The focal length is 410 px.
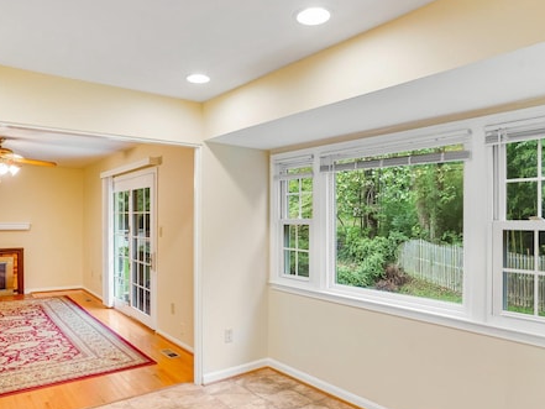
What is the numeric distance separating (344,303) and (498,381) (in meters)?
1.13

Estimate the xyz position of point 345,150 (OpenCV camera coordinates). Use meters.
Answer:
(0.57, -0.43, 3.34)

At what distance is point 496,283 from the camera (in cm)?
251

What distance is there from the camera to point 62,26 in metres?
2.07

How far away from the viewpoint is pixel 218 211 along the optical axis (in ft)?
11.7

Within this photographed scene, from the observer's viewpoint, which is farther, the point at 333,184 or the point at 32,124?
the point at 333,184

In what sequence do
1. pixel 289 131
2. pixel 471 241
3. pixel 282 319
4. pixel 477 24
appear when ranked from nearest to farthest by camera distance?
pixel 477 24 < pixel 471 241 < pixel 289 131 < pixel 282 319

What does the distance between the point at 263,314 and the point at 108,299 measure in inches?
132

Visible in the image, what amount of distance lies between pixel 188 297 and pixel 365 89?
286 centimetres

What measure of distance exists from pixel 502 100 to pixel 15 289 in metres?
7.61

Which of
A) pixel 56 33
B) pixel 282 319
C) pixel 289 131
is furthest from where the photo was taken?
pixel 282 319

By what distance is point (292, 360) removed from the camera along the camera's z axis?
366cm

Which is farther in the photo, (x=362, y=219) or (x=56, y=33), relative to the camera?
(x=362, y=219)

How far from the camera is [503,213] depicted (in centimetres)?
252

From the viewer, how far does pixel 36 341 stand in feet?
14.4

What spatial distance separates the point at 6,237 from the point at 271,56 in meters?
6.61

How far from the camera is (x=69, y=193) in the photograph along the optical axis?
756 centimetres

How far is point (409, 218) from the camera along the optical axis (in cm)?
306

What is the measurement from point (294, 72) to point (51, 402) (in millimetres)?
3019

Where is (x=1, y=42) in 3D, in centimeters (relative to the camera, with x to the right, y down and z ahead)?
(-153, -92, 223)

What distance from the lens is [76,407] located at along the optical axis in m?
2.94

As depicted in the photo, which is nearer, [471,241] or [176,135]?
[471,241]

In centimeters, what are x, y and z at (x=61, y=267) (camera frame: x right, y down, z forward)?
(-397, 118, 740)
